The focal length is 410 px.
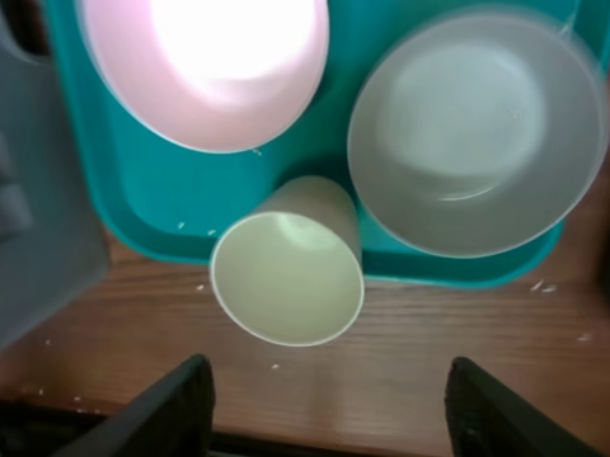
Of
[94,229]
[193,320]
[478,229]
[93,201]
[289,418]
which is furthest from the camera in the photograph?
[289,418]

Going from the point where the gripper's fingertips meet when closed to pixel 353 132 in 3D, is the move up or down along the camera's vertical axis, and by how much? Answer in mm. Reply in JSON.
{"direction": "up", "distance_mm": 81}

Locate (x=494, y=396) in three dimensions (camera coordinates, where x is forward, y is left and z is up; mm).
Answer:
(70, -33, -30)

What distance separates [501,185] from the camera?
237 millimetres

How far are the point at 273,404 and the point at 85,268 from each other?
193 millimetres

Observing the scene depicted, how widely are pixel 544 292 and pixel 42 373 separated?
1.481ft

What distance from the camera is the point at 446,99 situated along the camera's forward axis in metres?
0.226

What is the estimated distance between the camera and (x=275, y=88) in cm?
23.8

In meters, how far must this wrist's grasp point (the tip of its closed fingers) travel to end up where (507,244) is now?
0.155

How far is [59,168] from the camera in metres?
0.278

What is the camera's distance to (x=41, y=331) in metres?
0.387

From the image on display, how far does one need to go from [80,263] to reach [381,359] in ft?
0.777

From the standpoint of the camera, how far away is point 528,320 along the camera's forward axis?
28.3 cm

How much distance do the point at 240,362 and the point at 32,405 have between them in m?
0.250

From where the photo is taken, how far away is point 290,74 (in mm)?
232

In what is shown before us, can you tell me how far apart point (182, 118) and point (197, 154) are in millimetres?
45

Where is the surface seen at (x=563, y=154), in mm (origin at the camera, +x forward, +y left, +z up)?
(210, -137, 39)

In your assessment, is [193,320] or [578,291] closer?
[578,291]

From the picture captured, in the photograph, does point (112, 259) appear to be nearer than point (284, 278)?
No

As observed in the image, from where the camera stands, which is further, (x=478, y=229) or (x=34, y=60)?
(x=34, y=60)

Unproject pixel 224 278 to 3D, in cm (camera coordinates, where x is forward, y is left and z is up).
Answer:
(21.0, 4.0, -2.5)

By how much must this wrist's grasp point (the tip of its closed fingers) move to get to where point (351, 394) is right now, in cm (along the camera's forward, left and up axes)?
(25.1, -3.4, -10.5)

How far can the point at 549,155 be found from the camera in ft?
0.724

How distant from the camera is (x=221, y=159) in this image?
0.273 metres

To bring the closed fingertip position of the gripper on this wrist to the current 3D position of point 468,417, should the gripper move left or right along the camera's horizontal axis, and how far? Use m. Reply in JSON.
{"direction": "right", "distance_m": 0.027}

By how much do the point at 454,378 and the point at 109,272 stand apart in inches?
12.33

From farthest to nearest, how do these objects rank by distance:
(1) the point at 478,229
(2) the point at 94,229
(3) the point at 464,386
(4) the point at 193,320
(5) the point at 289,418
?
1. (5) the point at 289,418
2. (4) the point at 193,320
3. (2) the point at 94,229
4. (1) the point at 478,229
5. (3) the point at 464,386
